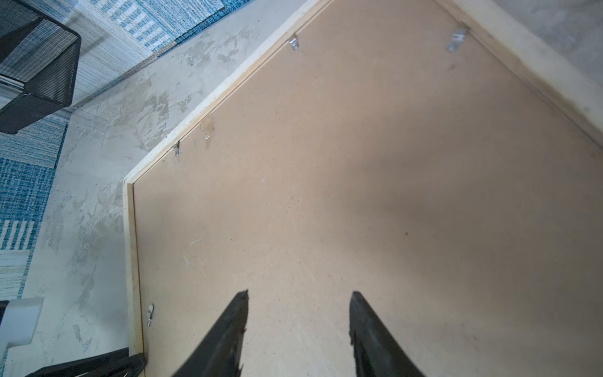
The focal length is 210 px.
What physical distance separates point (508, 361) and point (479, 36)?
0.656 ft

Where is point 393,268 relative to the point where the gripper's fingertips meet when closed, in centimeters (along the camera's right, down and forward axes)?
(7.0, 0.5, 5.9)

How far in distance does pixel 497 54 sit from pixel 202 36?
0.375 metres

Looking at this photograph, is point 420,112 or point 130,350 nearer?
point 420,112

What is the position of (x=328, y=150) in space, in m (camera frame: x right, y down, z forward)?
(0.028, -0.030, 0.195)

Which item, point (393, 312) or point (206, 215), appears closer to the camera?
point (393, 312)

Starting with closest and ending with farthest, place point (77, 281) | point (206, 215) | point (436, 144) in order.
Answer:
point (436, 144) → point (206, 215) → point (77, 281)

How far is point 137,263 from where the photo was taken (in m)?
0.303

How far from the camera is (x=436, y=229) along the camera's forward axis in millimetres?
146

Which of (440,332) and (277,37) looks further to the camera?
(277,37)

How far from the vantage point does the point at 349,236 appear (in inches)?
6.77

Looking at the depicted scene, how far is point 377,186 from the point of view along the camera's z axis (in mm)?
169

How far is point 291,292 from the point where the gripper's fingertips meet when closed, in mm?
98

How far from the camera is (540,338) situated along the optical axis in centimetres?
11.5

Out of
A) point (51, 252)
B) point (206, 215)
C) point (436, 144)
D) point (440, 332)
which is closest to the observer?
point (440, 332)

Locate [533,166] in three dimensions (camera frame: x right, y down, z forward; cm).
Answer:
(14.4, -1.1, 12.9)

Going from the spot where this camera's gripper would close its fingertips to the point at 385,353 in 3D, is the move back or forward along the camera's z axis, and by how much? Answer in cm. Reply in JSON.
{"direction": "back", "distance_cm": 3.1}

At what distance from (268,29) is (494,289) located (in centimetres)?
32.2

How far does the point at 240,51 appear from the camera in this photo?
286 mm

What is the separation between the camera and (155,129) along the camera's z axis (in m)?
0.350

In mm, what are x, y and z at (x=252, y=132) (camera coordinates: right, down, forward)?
(-53, -58, 245)

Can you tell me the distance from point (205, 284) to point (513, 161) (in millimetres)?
282

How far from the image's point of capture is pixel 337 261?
17.2 cm

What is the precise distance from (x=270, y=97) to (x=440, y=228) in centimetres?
20.3

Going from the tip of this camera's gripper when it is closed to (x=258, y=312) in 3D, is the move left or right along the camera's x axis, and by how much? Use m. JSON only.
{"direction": "left", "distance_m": 0.036}

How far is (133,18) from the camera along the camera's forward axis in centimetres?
36.9
